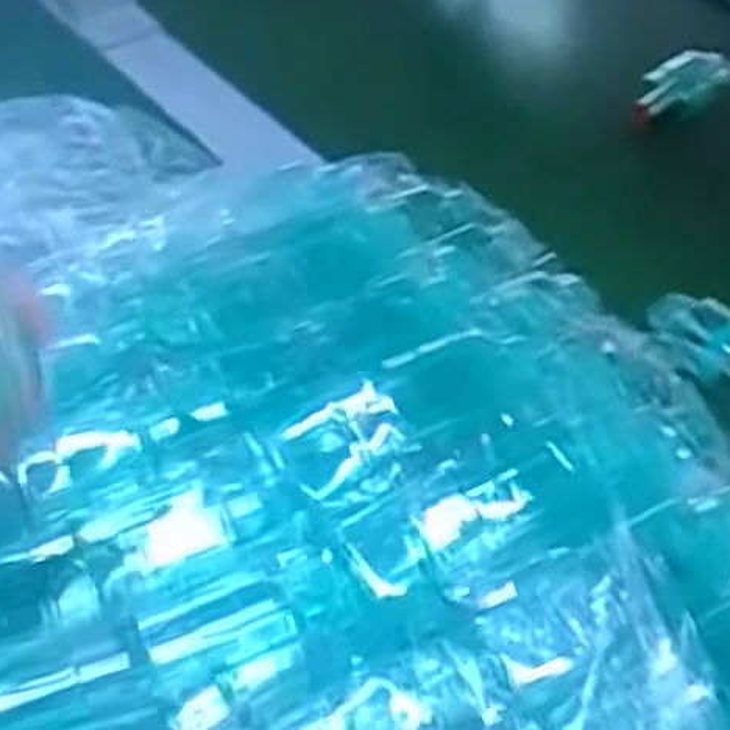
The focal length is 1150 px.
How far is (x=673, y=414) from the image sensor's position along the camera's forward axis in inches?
17.90

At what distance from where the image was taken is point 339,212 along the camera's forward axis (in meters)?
0.50

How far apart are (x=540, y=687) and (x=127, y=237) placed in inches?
8.87

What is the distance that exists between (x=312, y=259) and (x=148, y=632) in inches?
7.52

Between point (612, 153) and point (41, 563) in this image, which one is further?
point (612, 153)

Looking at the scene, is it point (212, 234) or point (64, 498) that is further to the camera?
point (212, 234)

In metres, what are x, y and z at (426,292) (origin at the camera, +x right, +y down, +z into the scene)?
(0.025, -0.029, 0.459)

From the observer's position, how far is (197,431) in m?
0.42

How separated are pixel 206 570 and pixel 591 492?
0.429 ft

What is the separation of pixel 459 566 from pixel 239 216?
0.634 ft

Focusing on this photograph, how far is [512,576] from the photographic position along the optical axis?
379mm

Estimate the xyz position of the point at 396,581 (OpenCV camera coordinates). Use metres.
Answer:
(0.010, 0.070, 0.374)

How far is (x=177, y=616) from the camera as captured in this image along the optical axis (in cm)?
36.1

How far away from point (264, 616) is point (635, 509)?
0.13 m

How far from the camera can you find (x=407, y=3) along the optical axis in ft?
3.81

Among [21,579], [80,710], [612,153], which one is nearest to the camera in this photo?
[80,710]

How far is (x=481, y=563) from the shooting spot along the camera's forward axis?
1.244 feet

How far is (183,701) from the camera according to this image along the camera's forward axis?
0.34 meters

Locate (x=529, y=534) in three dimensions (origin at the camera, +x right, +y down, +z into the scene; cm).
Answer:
(5.5, 5.7, 38.4)

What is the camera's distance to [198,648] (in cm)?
35.1

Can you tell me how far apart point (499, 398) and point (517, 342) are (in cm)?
2.7

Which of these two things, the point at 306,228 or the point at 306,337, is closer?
the point at 306,337

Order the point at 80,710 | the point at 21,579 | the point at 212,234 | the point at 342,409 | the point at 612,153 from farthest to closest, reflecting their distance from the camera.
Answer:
the point at 612,153
the point at 212,234
the point at 342,409
the point at 21,579
the point at 80,710
